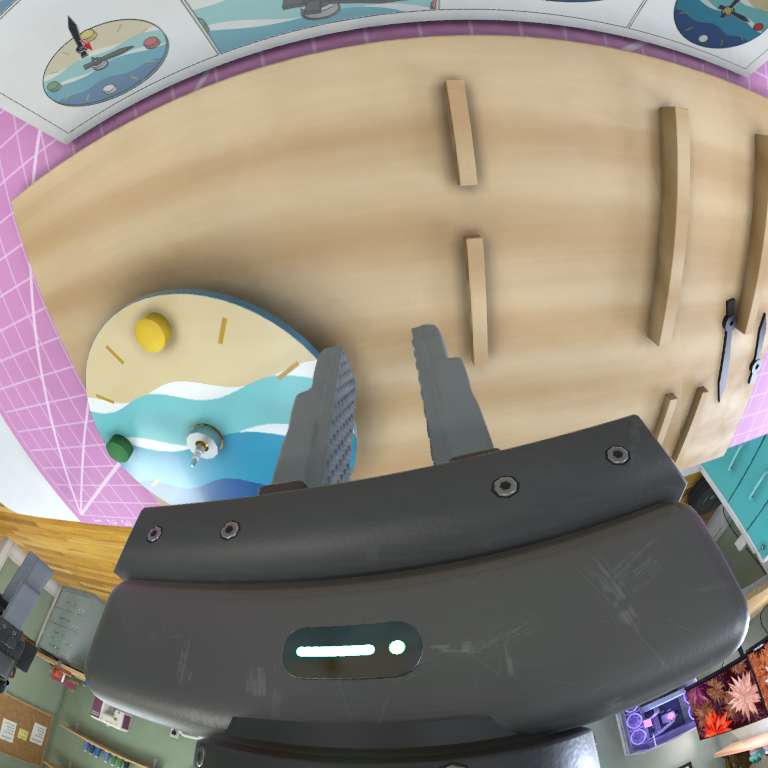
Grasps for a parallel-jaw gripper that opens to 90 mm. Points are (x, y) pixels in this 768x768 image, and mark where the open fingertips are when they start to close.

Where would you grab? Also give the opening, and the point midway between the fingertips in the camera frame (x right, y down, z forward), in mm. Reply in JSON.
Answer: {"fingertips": [[446, 304], [504, 297]], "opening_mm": 31, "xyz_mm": [47, -42, 187]}

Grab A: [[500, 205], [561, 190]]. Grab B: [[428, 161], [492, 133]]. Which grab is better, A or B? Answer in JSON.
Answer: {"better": "B", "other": "misses"}

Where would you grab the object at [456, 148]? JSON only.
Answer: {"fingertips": [[424, 135], [492, 131]]}

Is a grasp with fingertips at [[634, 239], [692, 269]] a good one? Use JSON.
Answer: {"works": true}

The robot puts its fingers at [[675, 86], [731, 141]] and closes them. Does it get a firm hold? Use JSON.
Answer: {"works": false, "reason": "misses"}

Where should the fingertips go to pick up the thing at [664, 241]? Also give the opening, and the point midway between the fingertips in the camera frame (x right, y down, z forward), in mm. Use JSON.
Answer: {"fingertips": [[632, 242], [698, 248]], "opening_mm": 55, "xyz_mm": [161, -79, 163]}

